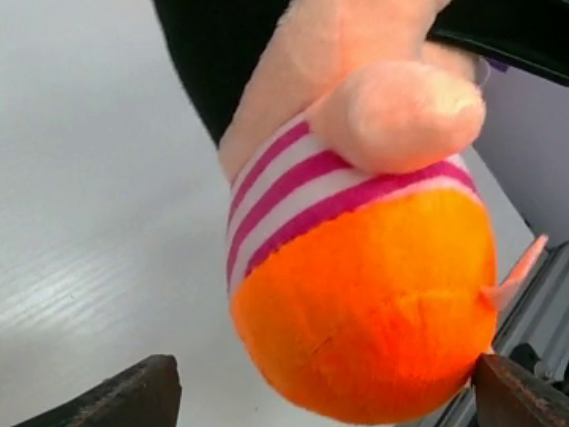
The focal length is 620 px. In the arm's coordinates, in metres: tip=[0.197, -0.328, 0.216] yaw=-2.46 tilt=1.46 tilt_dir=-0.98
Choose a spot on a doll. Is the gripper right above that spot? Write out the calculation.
Doll: pixel (365, 293)
Spot straight below the gripper: (326, 365)
Offset right in the image ≈ -0.008 m (as if seen from straight overhead; perspective puts the point's pixel right of the landing spot)
Offset up in the image ≈ 0.006 m
Image right, in the arm's axes = (cos(yaw), sin(yaw)) = (cos(-2.46), sin(-2.46)) = (-0.777, -0.630)
Image up, in the arm's axes = (-sin(yaw), cos(yaw)) = (0.630, -0.777)
Move = offset right × image right + offset up × image up = -0.008 × (-0.777, -0.630) + 0.006 × (0.630, -0.777) = (0.010, 0.000) m
New position = tip + move = (0.197, -0.328) + (0.010, 0.000) = (0.207, -0.328) m
Distance to move = √(0.010² + 0.000²) = 0.010 m
Lined up (within 0.02 m)? 0.010 < 0.02, so yes
